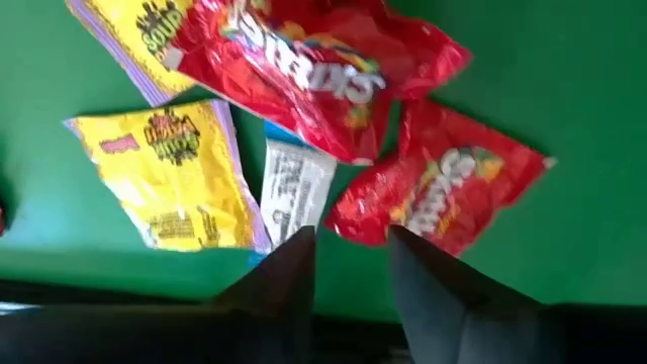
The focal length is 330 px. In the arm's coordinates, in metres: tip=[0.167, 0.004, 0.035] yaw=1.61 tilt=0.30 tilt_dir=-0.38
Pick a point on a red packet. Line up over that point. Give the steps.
Red packet: at (313, 61)
Going straight down, the gripper lands at: (361, 167)
Error right in the image ≈ -0.016 m
Error up in the image ≈ 0.053 m
Image right, in the arm's axes = (cos(yaw), sin(yaw)) = (cos(1.61), sin(1.61)) = (-0.039, 0.999)
Image up, in the arm's axes = (-sin(yaw), cos(yaw)) = (-0.999, -0.039)
Move = error right × image right + error up × image up = -0.016 × (-0.039, 0.999) + 0.053 × (-0.999, -0.039) = (-0.052, -0.018) m
Goal = tip + move = (0.167, 0.004) + (-0.052, -0.018) = (0.115, -0.014) m
Distance to move = √((-0.052)² + (-0.018)²) = 0.055 m
Lined up before moving (within 0.02 m)? 0.055 ≥ 0.02, so no
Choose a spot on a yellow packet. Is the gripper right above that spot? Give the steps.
Yellow packet: at (163, 151)
Going straight down, the gripper lands at: (361, 167)
Error right in the image ≈ -0.089 m
Error up in the image ≈ 0.006 m
Image right, in the arm's axes = (cos(yaw), sin(yaw)) = (cos(1.61), sin(1.61)) = (-0.039, 0.999)
Image up, in the arm's axes = (-sin(yaw), cos(yaw)) = (-0.999, -0.039)
Move = error right × image right + error up × image up = -0.089 × (-0.039, 0.999) + 0.006 × (-0.999, -0.039) = (-0.003, -0.089) m
Goal = tip + move = (0.167, 0.004) + (-0.003, -0.089) = (0.164, -0.085) m
Distance to move = √((-0.003)² + (-0.089)²) = 0.089 m
Lined up (within 0.02 m)? 0.089 ≥ 0.02, so no
